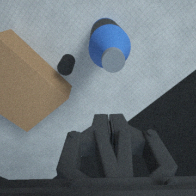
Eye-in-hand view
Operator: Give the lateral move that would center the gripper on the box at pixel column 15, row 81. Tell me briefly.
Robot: 191 mm left or so.
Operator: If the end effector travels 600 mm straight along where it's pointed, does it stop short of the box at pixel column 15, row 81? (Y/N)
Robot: N
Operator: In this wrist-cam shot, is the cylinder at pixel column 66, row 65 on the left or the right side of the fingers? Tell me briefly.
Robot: Left for the cylinder at pixel column 66, row 65.
